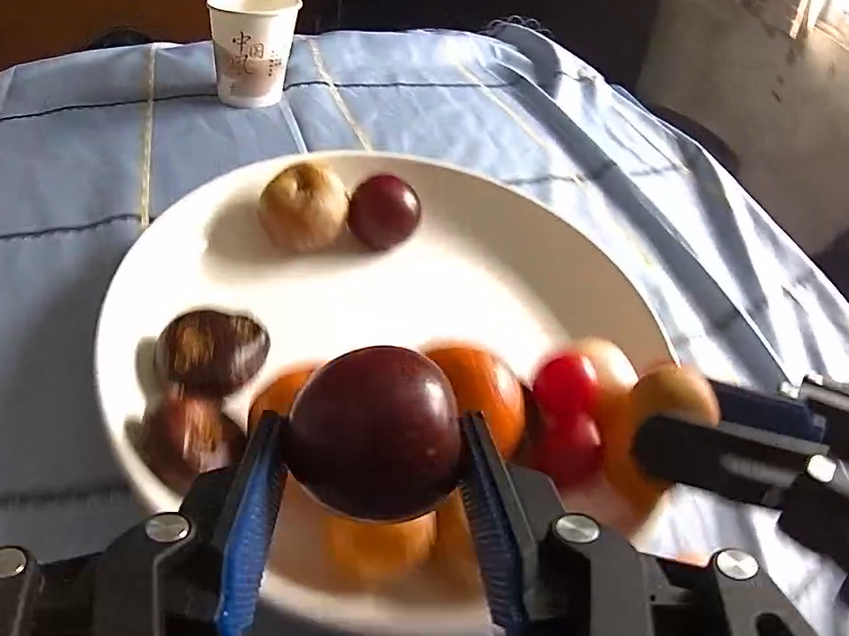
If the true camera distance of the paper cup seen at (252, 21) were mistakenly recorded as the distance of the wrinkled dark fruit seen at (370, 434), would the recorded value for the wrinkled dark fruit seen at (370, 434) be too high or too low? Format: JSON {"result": "too high"}
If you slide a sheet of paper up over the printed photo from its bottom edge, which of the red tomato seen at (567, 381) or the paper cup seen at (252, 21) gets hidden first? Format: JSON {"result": "the red tomato"}
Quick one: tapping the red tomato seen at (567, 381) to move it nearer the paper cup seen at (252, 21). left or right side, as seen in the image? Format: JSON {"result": "right"}
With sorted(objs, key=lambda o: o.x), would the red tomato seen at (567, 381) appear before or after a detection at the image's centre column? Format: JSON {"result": "after"}
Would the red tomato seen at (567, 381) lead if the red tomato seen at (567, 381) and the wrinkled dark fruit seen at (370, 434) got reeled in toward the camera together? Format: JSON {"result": "no"}
